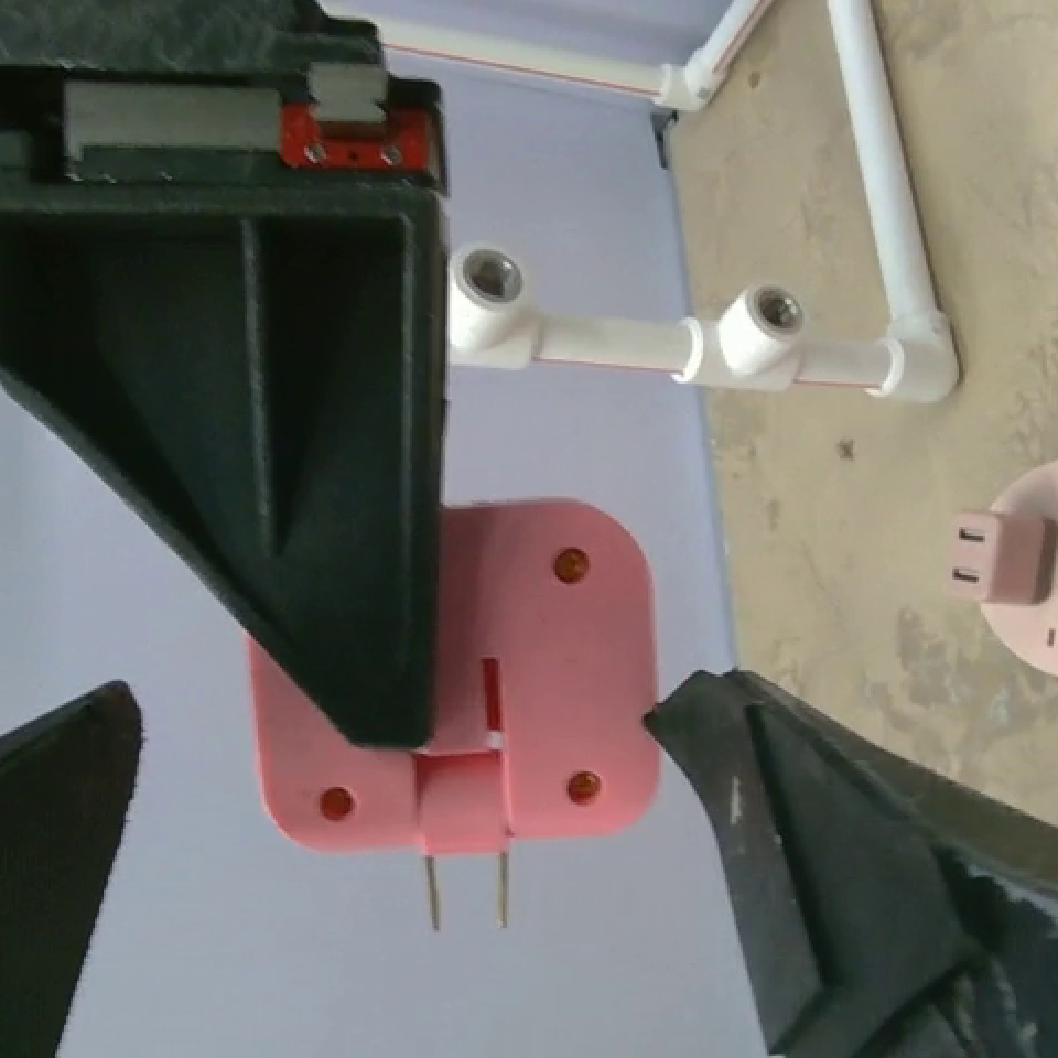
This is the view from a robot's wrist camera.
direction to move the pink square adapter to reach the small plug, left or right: right
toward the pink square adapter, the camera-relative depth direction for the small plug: closer
